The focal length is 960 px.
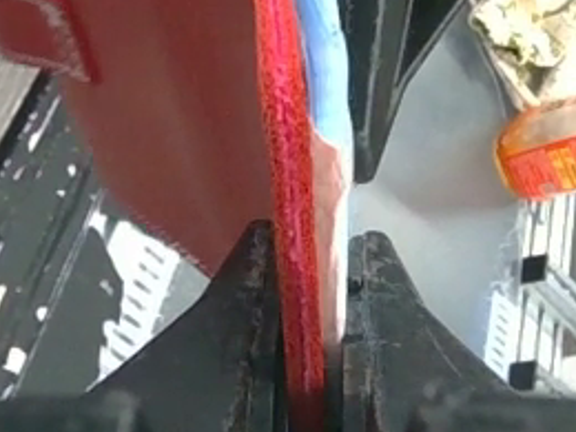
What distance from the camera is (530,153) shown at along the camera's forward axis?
0.90m

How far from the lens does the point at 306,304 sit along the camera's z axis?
10.2 cm

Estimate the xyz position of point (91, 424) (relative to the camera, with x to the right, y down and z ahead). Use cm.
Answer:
(-0.7, 0.7, 3.5)

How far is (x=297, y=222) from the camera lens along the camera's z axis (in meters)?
0.10

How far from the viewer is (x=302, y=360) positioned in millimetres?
99

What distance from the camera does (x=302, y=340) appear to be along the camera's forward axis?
3.92 inches

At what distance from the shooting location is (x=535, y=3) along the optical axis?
37.63 inches

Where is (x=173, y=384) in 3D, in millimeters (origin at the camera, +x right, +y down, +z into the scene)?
(-10, 14, 84)

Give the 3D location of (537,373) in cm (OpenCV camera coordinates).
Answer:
(22.6, 14.0, 87.2)

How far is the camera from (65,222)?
0.55 metres

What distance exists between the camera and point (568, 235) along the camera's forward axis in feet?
3.35

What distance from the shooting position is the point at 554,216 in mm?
1004
